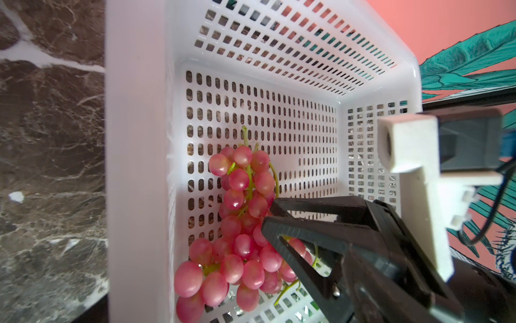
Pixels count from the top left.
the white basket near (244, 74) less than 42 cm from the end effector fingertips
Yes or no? Yes.
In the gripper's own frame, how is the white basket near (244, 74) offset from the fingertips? Left: 1.0 cm, up: 7.3 cm and forward: 16.2 cm.
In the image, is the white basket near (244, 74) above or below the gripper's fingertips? Above.
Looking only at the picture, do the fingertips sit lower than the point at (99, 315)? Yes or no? No.
